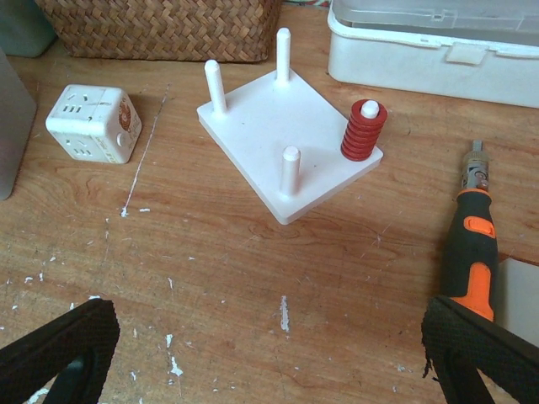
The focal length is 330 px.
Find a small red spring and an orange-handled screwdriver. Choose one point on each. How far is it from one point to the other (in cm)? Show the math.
Small red spring: pixel (362, 134), depth ≈ 27.5 cm
Orange-handled screwdriver: pixel (470, 252), depth ≈ 24.2 cm
Offset in the image plane ≈ 11.8 cm
Depth offset = 27.5 - 24.2 = 3.3 cm
Distance = √(offset in the image plane² + depth offset²) = √(11.8² + 3.3²) = 12.3 cm
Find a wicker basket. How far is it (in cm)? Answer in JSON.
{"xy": [150, 29], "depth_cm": 36.1}
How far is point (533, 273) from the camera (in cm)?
25.0
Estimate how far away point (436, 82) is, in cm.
34.8
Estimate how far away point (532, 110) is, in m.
0.355
